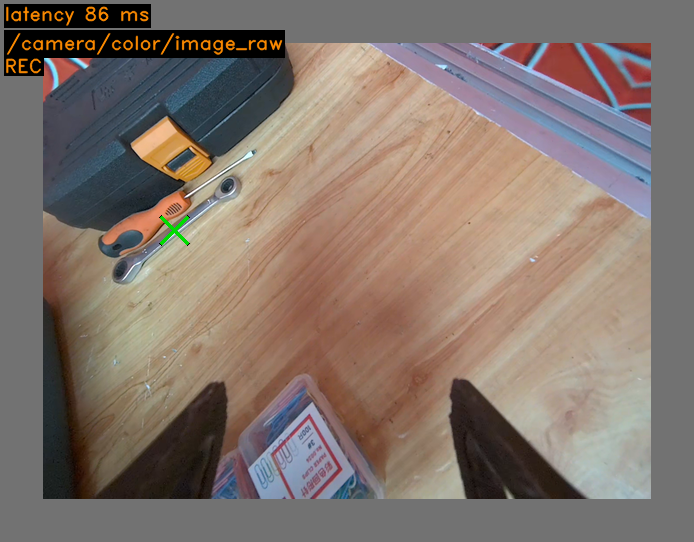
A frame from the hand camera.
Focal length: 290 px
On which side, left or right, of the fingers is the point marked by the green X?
left
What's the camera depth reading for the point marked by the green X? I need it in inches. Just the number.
10.3
